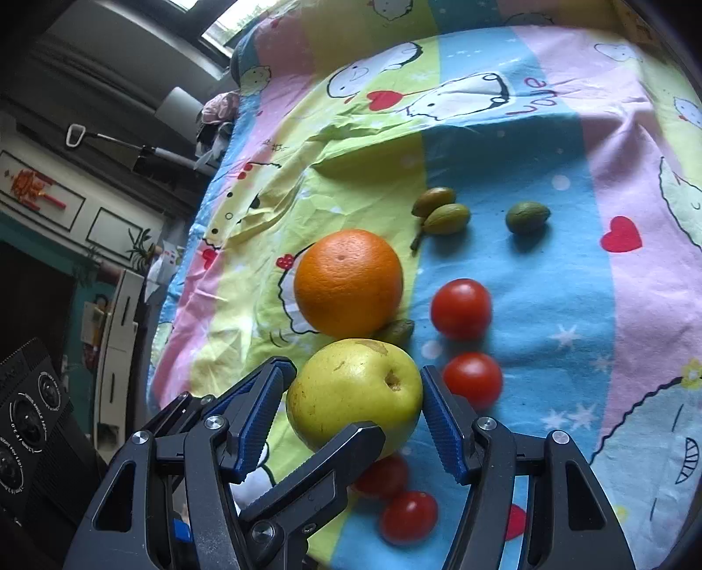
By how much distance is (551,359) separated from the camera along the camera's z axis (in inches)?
4.04

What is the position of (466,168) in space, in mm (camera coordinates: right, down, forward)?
(79, -89, 154)

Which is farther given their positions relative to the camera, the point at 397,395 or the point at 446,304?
the point at 446,304

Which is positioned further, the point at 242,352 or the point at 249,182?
the point at 249,182

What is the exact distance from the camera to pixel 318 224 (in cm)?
19.9

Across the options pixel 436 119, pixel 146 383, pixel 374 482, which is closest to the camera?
pixel 374 482

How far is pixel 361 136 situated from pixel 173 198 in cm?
180.6

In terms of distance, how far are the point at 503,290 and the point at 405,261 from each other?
6.7cm

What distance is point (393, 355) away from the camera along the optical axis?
104 millimetres

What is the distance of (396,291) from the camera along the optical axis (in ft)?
0.463

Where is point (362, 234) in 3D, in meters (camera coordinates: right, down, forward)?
(0.008, -0.036, 0.145)

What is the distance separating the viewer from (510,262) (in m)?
0.132

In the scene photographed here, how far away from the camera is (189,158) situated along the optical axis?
3.385ft

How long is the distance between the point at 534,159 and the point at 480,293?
0.106m

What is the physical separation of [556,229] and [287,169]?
10.09 inches

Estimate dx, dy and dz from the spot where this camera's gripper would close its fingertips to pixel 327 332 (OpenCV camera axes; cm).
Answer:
(-1.3, -1.9, 1.9)

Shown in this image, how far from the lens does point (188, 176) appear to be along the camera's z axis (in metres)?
1.066

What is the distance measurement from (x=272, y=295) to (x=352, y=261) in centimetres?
7.9

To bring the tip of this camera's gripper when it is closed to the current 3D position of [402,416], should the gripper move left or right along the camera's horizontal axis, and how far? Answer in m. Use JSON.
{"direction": "right", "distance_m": 0.019}

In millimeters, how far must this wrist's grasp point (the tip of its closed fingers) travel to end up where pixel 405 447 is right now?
53

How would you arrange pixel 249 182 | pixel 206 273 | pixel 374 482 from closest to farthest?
1. pixel 374 482
2. pixel 206 273
3. pixel 249 182

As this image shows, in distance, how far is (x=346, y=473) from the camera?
0.235 feet

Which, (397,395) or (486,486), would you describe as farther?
(397,395)

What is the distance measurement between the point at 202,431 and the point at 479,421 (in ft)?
0.288

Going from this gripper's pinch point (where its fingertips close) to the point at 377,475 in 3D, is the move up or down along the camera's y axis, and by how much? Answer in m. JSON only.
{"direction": "down", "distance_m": 0.047}

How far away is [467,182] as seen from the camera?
0.515 feet

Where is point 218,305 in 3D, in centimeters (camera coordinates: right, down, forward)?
(-14.7, 0.6, 28.0)
